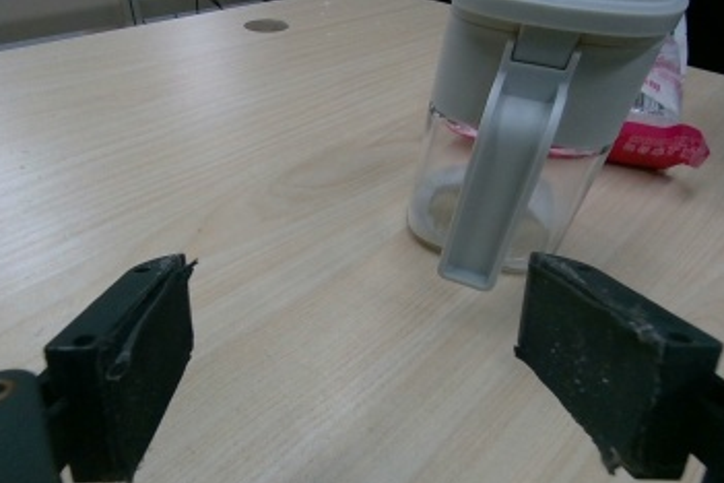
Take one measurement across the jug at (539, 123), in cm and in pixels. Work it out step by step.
Actual size ≈ 7.1 cm
Edge pixels: (438, 69), (603, 158)
Size in the image = √((603 − 438)² + (158 − 69)²) = 187 px
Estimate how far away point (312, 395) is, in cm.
15.8
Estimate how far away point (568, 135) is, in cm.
15.7
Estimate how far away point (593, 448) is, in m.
0.147
